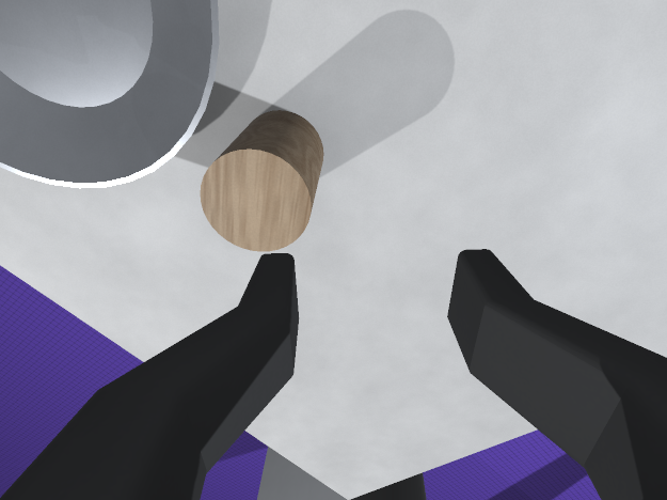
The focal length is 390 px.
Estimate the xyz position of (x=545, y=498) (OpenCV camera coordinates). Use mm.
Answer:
(975, 1139, 1797)

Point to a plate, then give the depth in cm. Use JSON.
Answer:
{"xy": [97, 82], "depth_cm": 20.2}

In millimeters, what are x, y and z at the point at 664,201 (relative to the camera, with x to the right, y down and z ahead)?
(188, -28, 223)

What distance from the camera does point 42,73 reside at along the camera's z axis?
201mm

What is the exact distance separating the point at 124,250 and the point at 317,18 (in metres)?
0.189

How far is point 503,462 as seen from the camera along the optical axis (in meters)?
1.667

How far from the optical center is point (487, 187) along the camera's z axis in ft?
0.737

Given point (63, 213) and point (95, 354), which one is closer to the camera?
point (63, 213)

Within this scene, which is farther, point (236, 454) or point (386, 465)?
point (236, 454)

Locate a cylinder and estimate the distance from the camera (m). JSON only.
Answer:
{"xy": [265, 183], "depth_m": 0.158}

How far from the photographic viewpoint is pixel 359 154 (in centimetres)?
21.9

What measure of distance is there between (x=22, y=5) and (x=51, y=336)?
5.161ft

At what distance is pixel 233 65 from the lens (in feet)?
0.650

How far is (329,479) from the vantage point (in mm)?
397

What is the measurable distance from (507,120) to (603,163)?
2.40 inches

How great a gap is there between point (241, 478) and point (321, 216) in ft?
6.577

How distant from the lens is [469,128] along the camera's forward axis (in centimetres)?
20.8

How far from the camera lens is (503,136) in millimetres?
209
